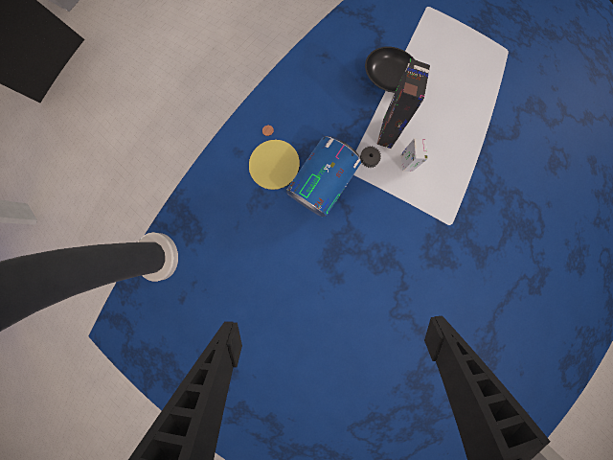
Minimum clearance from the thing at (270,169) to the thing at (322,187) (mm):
19
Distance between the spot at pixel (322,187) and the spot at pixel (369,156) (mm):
112
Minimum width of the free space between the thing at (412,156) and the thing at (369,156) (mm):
39
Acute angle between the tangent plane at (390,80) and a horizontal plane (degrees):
1
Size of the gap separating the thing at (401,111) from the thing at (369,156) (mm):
12
